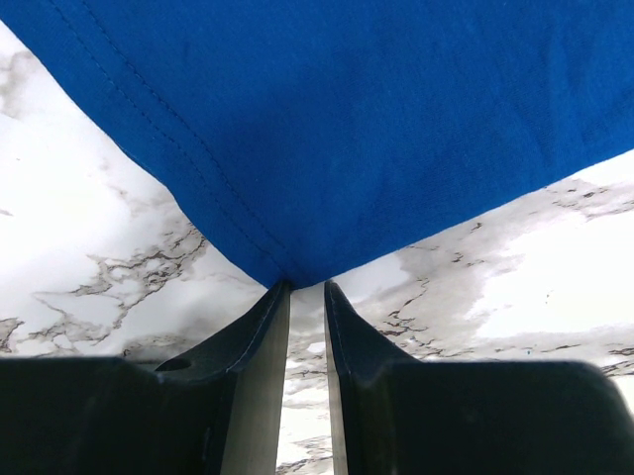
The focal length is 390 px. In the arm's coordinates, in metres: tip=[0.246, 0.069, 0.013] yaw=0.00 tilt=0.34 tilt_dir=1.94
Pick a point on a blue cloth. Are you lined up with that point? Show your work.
Blue cloth: at (322, 134)
Going straight down, the gripper lands at: (303, 289)
Error right in the image: about 0.008 m
Error up in the image: about 0.061 m
Image right, in the arm's axes = (cos(yaw), sin(yaw)) = (cos(0.00), sin(0.00)) = (1.000, 0.000)
Image up, in the arm's axes = (-sin(yaw), cos(yaw)) = (0.000, 1.000)
Move = error right * image right + error up * image up = 0.008 * (1.000, 0.000) + 0.061 * (0.000, 1.000) = (0.008, 0.061) m
New position = tip + move = (0.246, 0.069) + (0.008, 0.061) = (0.254, 0.130) m
Length of the move = sqrt(0.008^2 + 0.061^2) = 0.062 m
Lined up (within 0.02 m)? 0.062 >= 0.02, so no
